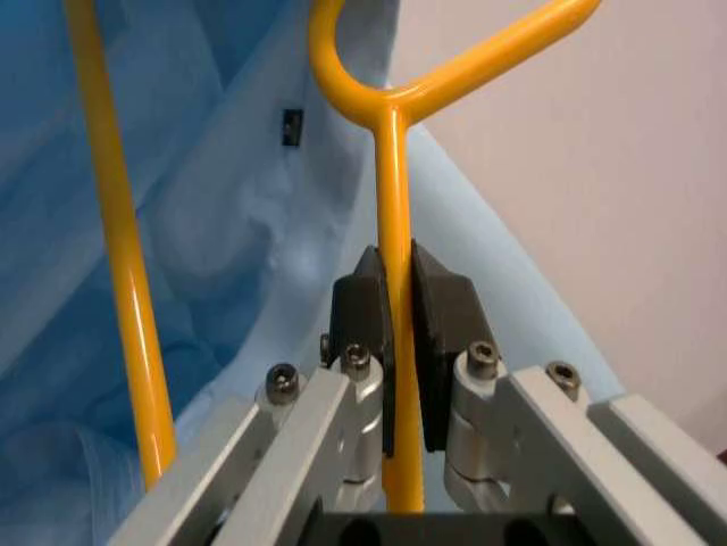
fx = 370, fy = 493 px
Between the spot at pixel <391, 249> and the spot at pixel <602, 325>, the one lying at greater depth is the spot at pixel <602, 325>.
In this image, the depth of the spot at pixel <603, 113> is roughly 48.7 cm.
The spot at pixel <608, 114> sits 48.6 cm from the camera.
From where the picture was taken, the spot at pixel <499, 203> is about 54.3 cm away.
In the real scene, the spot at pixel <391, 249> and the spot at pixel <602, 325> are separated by 53.5 cm, point to point.
